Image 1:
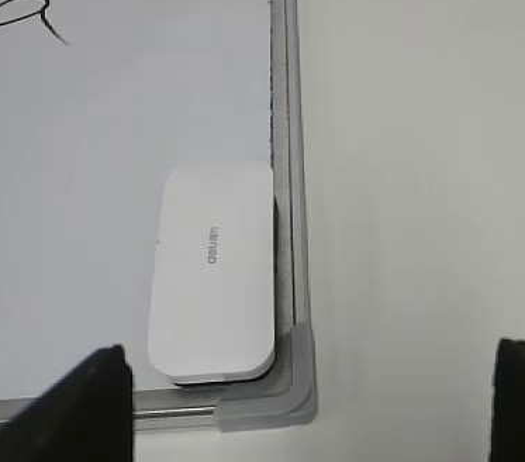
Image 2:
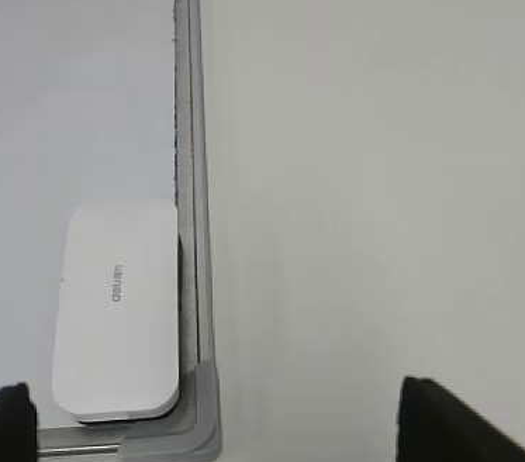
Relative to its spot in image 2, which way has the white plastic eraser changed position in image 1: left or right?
Right
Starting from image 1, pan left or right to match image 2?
Right
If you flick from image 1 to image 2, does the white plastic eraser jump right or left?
Left
